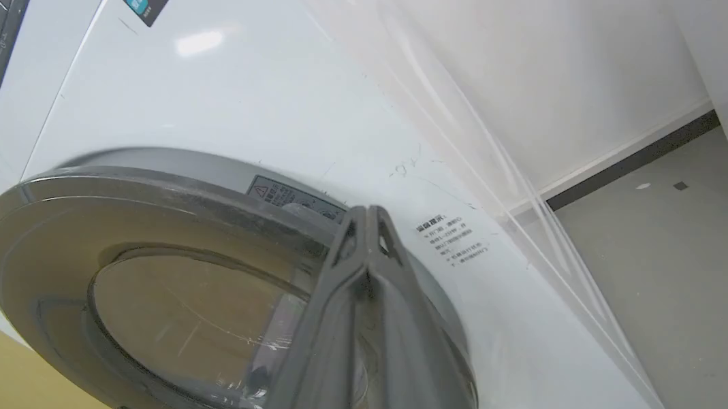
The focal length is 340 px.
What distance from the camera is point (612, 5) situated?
1.802 ft

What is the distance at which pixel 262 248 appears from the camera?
200 millimetres

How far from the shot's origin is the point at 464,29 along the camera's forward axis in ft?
1.98

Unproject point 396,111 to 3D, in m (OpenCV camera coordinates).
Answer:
(0.018, -0.052, 0.187)

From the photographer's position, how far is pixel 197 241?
214mm

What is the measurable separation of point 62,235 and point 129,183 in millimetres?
111

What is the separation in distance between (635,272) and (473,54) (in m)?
0.49

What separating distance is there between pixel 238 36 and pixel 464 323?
26.7cm

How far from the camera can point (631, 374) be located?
33.3 cm

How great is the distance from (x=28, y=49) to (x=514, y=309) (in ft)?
1.25

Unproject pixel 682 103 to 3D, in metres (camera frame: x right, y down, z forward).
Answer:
(0.616, -0.196, 0.623)

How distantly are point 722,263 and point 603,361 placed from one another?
39.9 cm

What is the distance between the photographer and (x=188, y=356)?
42.9cm

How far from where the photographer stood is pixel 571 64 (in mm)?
612

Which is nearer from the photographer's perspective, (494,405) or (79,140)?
(79,140)

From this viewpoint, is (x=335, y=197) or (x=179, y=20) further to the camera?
(x=335, y=197)

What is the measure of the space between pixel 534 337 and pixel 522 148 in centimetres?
53.0

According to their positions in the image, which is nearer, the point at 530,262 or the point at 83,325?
the point at 530,262

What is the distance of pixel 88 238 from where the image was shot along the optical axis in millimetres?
247

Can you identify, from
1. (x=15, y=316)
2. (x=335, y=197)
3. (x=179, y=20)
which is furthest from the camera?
(x=15, y=316)

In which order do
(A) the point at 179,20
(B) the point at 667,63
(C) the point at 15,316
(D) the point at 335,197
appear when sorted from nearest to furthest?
1. (A) the point at 179,20
2. (D) the point at 335,197
3. (C) the point at 15,316
4. (B) the point at 667,63

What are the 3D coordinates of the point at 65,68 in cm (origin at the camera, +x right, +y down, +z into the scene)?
(-18.5, -8.4, 19.7)

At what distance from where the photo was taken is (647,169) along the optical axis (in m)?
0.70
